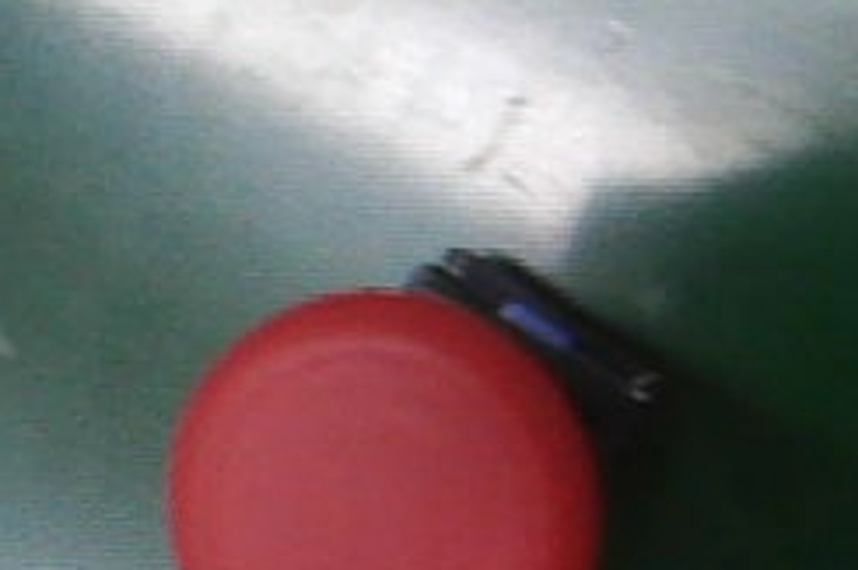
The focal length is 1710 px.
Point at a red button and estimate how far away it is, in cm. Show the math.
Pixel: (386, 487)
Edges: (173, 508), (600, 508)
Apparent span = 600 − 173 = 427 px
Physical span ≈ 3.8 cm
Depth = focal length × physical span ÷ apparent span = 1710 × 3.8 ÷ 427 = 15.2 cm
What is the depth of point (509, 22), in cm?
21.2
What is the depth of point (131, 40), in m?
0.21
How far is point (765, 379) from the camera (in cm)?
21.6
